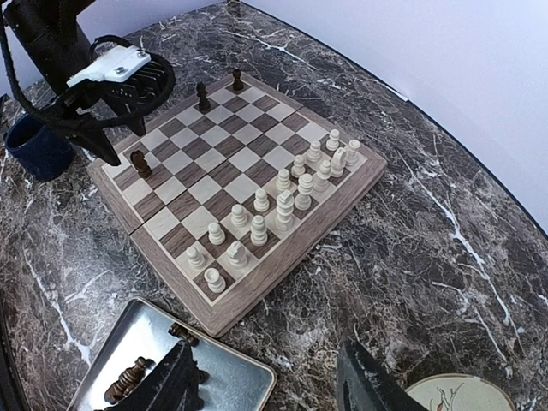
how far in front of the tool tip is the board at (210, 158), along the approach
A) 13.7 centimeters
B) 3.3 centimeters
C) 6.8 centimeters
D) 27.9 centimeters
D)
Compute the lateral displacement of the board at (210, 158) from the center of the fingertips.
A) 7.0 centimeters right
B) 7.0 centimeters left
B)
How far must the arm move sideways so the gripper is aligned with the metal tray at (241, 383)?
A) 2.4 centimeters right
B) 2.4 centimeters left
B)
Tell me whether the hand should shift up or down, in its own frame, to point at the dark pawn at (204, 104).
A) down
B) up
B)
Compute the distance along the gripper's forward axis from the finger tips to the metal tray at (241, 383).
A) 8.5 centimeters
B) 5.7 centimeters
A)
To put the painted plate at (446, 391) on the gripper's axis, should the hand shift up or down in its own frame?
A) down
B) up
A)
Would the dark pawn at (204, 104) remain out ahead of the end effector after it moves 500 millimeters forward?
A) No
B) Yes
A)
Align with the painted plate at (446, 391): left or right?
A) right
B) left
A)
